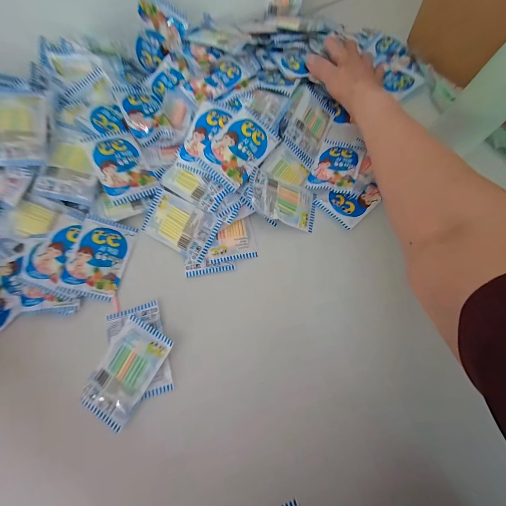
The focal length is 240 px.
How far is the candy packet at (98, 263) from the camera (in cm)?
31.8
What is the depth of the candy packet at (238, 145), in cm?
32.3
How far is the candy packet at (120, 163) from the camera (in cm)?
33.1
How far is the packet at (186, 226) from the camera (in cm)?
32.9
